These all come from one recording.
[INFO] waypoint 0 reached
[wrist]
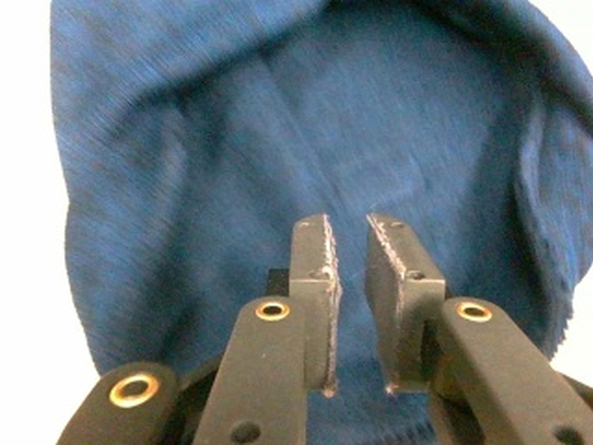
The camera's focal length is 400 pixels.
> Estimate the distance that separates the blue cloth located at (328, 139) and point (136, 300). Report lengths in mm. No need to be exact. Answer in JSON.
{"answer_mm": 95}
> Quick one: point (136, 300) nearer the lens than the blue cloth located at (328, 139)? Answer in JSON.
{"answer": true}
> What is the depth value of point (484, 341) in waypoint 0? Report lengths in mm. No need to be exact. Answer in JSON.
{"answer_mm": 64}
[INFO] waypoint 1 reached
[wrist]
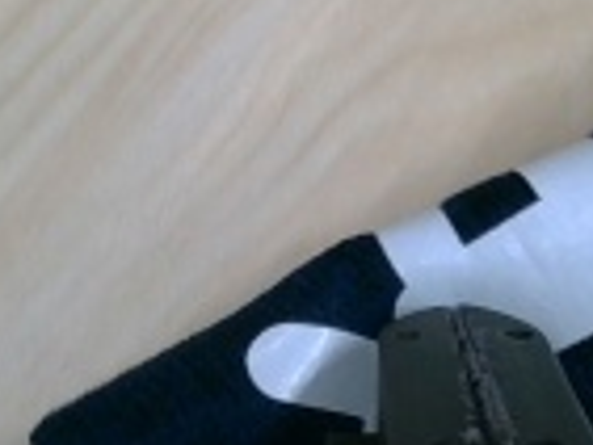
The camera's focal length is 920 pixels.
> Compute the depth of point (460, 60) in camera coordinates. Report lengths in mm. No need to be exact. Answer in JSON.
{"answer_mm": 145}
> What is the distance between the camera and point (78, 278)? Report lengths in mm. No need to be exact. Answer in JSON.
{"answer_mm": 128}
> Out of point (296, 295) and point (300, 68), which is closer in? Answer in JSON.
{"answer": "point (296, 295)"}
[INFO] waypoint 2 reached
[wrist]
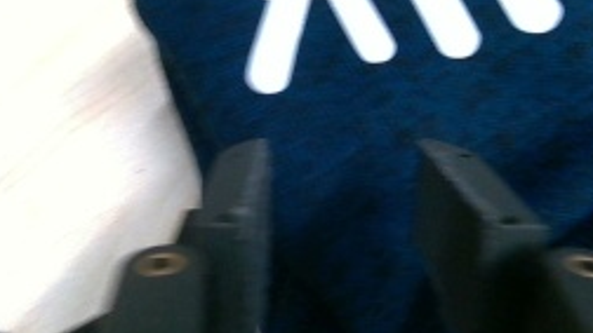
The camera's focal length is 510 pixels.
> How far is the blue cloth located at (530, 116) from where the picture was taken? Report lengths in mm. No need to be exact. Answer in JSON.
{"answer_mm": 142}
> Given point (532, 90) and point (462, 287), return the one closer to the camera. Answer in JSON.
{"answer": "point (462, 287)"}
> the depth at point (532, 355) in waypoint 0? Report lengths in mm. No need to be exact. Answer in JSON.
{"answer_mm": 60}
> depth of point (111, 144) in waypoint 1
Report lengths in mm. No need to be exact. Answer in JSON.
{"answer_mm": 136}
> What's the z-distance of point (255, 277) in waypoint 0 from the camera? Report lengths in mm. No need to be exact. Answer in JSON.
{"answer_mm": 153}
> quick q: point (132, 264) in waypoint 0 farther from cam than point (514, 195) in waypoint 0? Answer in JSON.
{"answer": false}
